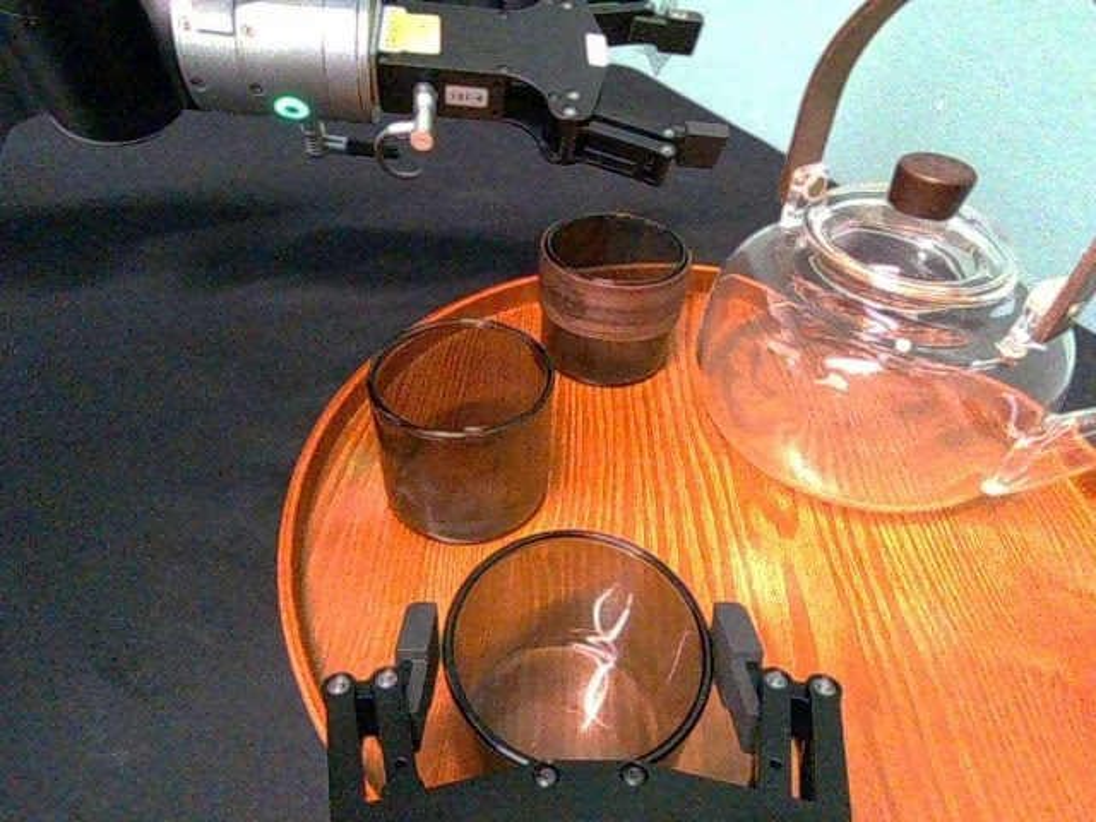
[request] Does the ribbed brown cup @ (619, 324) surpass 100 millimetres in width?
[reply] no
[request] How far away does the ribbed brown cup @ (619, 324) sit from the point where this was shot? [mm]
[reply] It's roughly 307 millimetres from the lens.
